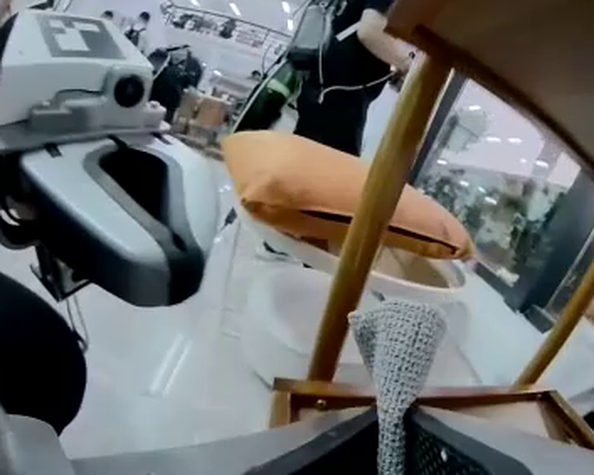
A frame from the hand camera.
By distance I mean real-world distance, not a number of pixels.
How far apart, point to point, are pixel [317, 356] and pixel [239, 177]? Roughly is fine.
I'd say 26 centimetres.
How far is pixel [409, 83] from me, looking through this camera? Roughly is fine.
Its depth is about 11 centimetres.
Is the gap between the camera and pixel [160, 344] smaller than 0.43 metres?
no
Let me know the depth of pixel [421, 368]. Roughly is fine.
8 centimetres, roughly.
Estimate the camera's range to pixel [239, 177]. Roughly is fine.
Looks like 34 centimetres.
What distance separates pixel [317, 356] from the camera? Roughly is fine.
It's about 15 centimetres away.
